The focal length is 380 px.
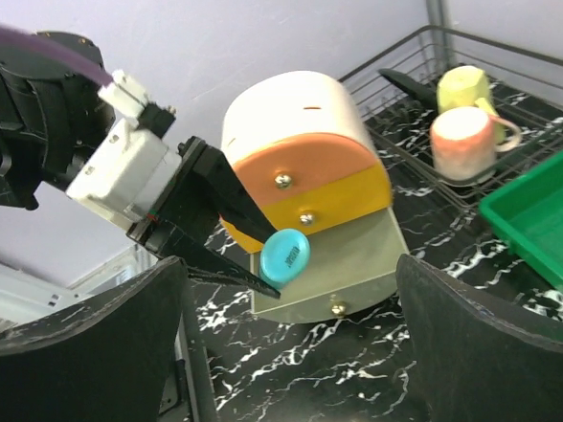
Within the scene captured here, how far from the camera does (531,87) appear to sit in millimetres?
635

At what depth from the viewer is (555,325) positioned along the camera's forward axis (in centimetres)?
7.5

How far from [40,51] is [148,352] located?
0.188m

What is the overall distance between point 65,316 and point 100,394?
2.0cm

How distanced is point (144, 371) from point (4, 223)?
2.673 ft

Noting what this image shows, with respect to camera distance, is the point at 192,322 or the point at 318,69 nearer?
the point at 192,322

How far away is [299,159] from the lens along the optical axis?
0.443 m

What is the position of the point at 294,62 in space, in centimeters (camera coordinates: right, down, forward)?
(2.5, -28.5, 72.1)

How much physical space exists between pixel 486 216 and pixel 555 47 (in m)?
0.310

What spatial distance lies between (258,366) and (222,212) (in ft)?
1.127

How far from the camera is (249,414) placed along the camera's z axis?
507mm

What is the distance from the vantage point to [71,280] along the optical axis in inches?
34.52

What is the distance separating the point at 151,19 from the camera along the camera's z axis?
0.610 m

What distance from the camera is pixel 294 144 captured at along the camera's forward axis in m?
0.432

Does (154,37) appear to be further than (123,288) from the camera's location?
Yes

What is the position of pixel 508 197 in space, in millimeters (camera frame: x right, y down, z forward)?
(304, -18, 487)

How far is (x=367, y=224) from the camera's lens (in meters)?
0.538

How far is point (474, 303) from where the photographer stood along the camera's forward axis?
9.0 cm

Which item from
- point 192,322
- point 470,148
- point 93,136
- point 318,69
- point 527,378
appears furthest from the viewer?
point 318,69

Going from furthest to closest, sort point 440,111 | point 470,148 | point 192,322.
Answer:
point 192,322, point 440,111, point 470,148

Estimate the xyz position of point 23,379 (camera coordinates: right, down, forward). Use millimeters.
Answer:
(-42, 27, 61)

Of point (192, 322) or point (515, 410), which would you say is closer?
point (515, 410)

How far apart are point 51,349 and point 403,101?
0.809 m
